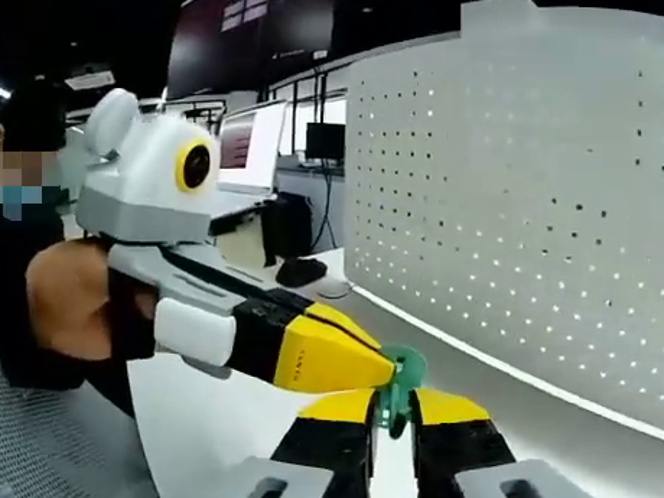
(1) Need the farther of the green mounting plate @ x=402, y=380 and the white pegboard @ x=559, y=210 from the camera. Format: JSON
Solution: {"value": "white pegboard"}
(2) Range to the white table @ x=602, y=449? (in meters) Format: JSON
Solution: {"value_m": 0.152}
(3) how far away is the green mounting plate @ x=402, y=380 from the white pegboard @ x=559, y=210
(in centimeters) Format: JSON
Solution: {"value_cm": 22.1}
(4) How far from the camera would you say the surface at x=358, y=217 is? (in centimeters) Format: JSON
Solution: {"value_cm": 46.7}
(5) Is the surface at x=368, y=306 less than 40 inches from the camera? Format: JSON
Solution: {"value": true}
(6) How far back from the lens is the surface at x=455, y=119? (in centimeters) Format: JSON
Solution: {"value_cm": 29.0}
